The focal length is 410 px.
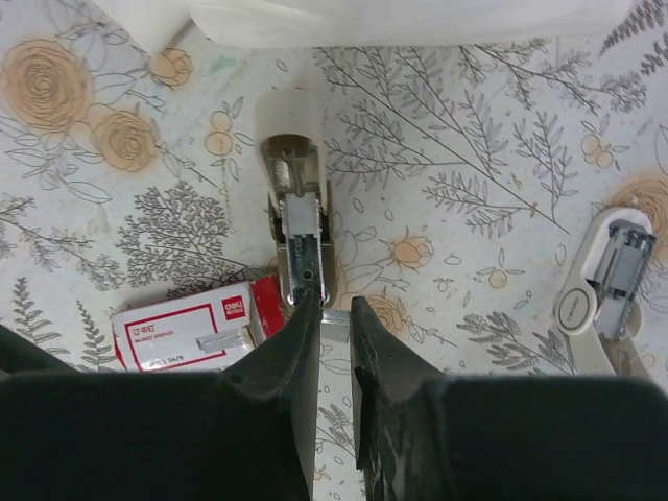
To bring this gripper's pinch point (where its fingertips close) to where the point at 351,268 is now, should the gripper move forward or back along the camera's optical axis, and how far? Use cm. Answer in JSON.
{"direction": "forward", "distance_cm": 5.3}

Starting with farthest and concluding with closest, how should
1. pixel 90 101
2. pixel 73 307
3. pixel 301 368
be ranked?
pixel 73 307 → pixel 90 101 → pixel 301 368

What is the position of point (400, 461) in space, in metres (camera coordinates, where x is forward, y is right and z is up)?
(0.054, 0.008, -0.027)

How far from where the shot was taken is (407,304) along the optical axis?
0.680 ft

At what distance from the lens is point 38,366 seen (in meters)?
0.21

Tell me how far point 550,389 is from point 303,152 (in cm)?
10.9

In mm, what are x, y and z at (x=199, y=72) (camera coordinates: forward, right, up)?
(182, -62, 82)

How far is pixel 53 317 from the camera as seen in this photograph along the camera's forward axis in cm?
20.4

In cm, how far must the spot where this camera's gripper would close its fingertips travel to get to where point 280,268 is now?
5.2

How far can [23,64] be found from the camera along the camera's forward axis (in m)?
0.18

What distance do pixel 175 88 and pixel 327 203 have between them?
3.40 inches

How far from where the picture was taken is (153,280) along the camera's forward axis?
201mm

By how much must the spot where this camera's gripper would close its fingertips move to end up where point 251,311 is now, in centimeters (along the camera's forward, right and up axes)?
(3.9, -3.9, -0.7)

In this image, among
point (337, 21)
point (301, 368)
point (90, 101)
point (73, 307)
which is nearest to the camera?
point (301, 368)

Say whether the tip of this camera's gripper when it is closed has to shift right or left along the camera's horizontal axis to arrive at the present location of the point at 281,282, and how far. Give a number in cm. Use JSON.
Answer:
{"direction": "left", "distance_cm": 2.6}

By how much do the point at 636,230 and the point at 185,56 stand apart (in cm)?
22.0

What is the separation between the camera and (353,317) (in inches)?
4.91

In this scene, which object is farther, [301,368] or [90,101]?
[90,101]

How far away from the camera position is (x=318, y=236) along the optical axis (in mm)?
178

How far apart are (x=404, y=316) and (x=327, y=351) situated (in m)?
0.04

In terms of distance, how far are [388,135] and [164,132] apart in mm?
103

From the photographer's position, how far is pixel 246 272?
202 mm

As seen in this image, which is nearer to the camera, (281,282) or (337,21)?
(337,21)

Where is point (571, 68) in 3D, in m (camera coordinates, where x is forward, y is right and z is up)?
(0.185, 0.107, 0.086)

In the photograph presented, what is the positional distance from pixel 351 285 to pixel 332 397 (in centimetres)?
6.3

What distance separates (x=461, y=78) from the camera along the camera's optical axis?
7.29 inches

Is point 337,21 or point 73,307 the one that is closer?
point 337,21
